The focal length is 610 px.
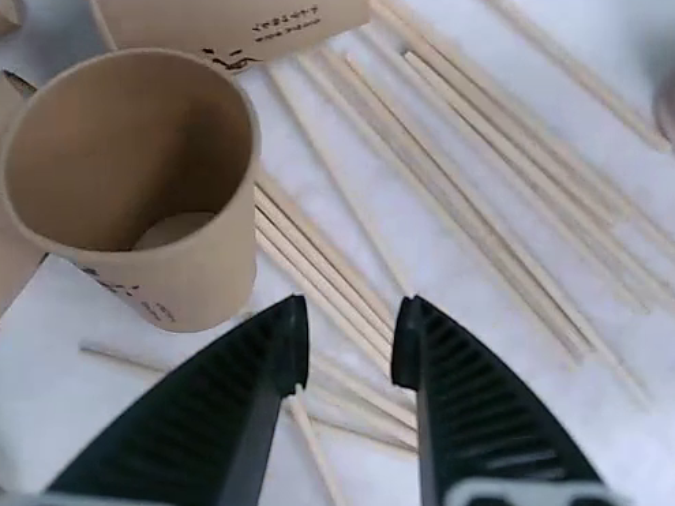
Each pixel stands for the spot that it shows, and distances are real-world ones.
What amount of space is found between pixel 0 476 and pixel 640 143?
0.310m

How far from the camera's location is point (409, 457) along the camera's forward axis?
26.6 cm

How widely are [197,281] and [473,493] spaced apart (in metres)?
0.130

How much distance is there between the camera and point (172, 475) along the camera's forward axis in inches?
3.41

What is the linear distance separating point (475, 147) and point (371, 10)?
2.80 inches

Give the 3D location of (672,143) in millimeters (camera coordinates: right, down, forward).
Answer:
(135, -44, 245)

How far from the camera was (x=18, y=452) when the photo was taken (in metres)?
0.278

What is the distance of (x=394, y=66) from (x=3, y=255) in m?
0.165

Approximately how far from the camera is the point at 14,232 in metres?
0.221

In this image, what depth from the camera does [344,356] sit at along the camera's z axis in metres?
0.264

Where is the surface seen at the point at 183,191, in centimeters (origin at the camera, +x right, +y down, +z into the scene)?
(-6.2, -2.5, 24.8)

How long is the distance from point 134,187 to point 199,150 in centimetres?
3.2

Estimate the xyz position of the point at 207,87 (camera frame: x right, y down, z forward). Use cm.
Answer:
(-3.9, -5.0, 18.7)

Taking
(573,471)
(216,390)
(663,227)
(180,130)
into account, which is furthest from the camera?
(663,227)

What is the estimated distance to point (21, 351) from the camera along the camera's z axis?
274 millimetres

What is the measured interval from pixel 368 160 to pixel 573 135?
0.276ft

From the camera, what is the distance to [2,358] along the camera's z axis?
0.275m

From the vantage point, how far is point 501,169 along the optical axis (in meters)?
0.252

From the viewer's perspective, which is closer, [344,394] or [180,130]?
[180,130]

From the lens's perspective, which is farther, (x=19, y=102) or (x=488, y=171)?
(x=488, y=171)

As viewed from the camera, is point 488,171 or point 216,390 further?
point 488,171

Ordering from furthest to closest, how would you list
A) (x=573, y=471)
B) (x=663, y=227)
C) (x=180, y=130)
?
(x=663, y=227) > (x=180, y=130) > (x=573, y=471)

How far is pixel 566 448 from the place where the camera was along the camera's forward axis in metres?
0.090
